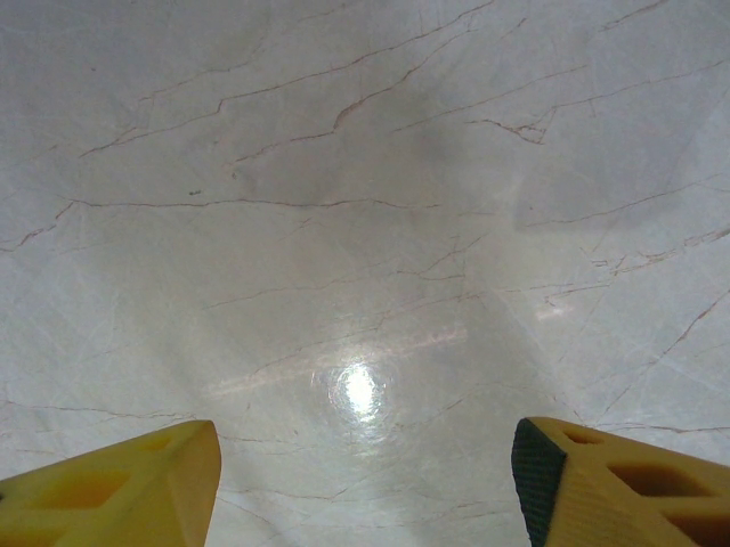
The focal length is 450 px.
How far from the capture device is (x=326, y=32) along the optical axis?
0.122m

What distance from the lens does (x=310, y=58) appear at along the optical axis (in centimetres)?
12.4

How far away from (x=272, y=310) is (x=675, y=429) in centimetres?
14.0

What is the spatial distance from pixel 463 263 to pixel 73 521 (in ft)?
0.367

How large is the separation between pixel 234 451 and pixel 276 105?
12.7cm

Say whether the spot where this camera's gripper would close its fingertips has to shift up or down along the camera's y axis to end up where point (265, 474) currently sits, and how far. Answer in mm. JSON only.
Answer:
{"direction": "down", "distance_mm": 43}

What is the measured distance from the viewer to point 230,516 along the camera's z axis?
18.3 centimetres

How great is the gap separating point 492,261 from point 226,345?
94 mm

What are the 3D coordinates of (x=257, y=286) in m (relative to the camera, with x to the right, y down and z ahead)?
(-0.034, 0.004, 0.148)

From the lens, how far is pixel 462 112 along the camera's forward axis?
0.124 metres

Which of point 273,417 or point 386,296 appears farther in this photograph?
point 273,417

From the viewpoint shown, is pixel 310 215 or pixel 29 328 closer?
pixel 310 215

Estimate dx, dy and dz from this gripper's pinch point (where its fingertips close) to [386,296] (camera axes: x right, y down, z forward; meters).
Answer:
(0.007, -0.028, 0.052)

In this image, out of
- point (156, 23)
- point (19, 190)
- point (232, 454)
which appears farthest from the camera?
point (232, 454)

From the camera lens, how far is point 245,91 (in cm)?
12.9

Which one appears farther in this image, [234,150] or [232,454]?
[232,454]

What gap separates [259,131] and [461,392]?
0.350 ft

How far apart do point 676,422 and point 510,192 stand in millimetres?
97

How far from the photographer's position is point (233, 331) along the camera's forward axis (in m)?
0.155

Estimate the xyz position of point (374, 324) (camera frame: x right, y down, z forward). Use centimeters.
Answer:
(0.5, 1.6, 14.8)

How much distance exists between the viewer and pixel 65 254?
153 mm

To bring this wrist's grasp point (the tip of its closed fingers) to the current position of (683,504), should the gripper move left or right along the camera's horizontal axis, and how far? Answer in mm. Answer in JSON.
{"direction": "right", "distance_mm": 41}

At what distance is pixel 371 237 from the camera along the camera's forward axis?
0.139 meters

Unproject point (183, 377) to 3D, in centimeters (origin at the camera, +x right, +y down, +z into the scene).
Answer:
(-6.5, 3.8, 16.4)

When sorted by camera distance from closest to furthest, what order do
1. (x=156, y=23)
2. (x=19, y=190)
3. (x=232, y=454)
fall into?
(x=156, y=23) < (x=19, y=190) < (x=232, y=454)

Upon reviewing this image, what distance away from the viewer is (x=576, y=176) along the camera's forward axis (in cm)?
12.6

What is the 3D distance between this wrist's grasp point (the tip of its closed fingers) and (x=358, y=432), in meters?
0.073
